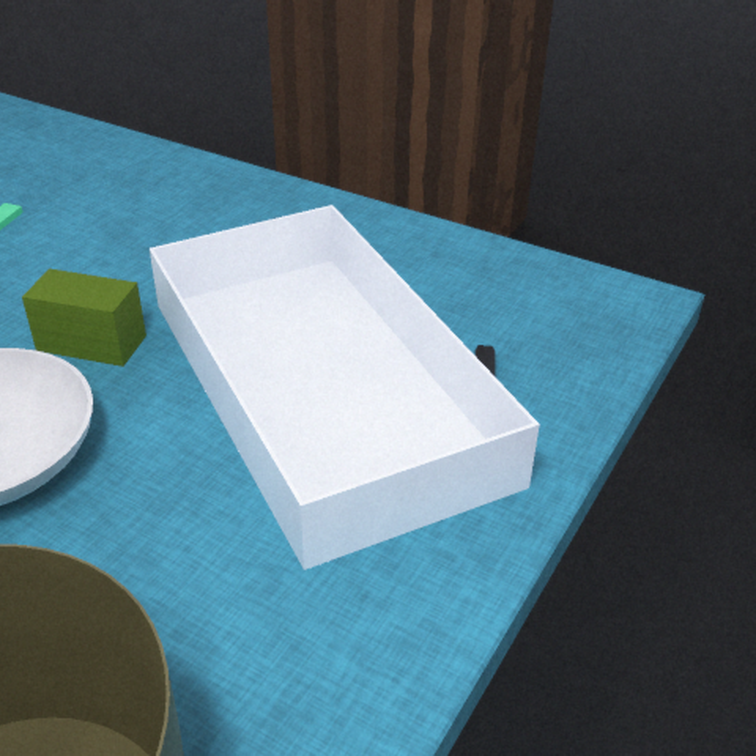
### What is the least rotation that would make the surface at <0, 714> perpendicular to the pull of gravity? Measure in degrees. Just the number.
83

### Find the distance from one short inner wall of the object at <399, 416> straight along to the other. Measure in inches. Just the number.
11.0

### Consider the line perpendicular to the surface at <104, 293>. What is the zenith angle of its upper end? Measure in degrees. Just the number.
0

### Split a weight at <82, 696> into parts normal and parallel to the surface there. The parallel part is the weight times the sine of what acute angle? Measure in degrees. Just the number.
84

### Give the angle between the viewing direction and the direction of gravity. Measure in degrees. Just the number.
51

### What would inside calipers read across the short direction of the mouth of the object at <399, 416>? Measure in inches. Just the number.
5.6

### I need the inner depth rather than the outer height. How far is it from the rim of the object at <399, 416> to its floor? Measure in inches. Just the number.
1.9

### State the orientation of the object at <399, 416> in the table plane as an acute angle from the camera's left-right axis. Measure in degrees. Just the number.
63

